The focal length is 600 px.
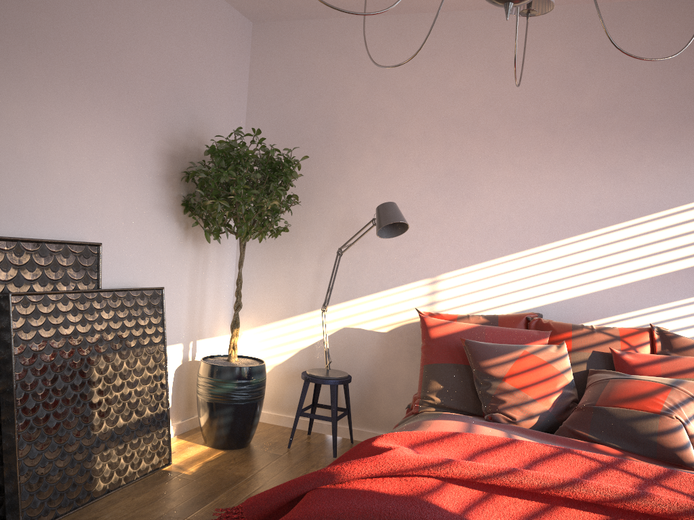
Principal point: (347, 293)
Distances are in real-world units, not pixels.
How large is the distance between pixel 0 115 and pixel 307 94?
2.18 m

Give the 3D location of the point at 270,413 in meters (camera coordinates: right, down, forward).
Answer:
(-0.56, 0.89, 4.42)

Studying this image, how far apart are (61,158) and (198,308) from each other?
57.9 inches

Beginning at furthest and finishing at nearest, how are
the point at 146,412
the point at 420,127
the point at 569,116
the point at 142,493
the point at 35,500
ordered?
the point at 420,127 → the point at 569,116 → the point at 146,412 → the point at 142,493 → the point at 35,500

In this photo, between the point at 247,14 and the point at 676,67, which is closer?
the point at 676,67

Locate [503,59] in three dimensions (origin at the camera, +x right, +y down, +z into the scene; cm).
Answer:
(99, -147, 379)

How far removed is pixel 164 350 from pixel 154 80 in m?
1.55

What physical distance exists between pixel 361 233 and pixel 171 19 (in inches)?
69.2

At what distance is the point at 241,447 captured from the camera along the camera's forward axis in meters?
3.81

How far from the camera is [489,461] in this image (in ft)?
7.12

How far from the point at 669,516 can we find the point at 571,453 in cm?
45

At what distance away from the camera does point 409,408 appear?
3.57 metres

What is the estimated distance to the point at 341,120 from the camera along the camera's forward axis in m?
4.17

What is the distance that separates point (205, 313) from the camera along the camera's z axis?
418cm

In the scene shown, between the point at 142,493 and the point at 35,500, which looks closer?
the point at 35,500

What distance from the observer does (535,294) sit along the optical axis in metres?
3.77

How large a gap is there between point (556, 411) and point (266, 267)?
231cm

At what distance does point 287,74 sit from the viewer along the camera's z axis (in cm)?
430

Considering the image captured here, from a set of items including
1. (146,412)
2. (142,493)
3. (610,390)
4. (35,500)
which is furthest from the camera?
(146,412)

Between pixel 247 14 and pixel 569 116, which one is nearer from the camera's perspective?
pixel 569 116

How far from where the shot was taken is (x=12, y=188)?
263 centimetres

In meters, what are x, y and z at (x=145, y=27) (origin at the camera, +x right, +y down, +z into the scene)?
(-1.12, -1.47, 3.32)

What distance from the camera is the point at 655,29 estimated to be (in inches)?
138
